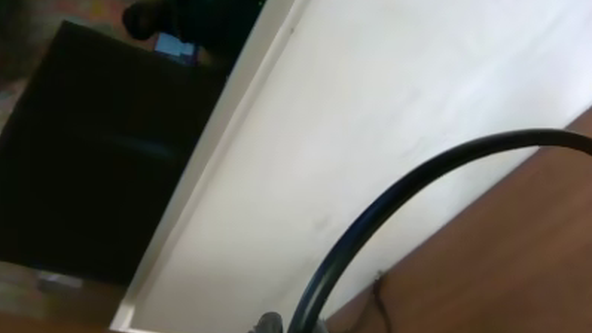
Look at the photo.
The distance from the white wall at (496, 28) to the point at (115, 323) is 92.1 cm.
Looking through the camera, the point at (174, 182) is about 126.4 cm away.
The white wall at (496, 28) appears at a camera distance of 49.3 cm.
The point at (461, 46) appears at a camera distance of 50.8 cm.
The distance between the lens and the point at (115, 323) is 102.1 cm.
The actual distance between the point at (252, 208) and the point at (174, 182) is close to 60.6 cm.
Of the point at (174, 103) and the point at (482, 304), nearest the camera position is the point at (482, 304).
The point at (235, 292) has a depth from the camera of 90.6 cm.
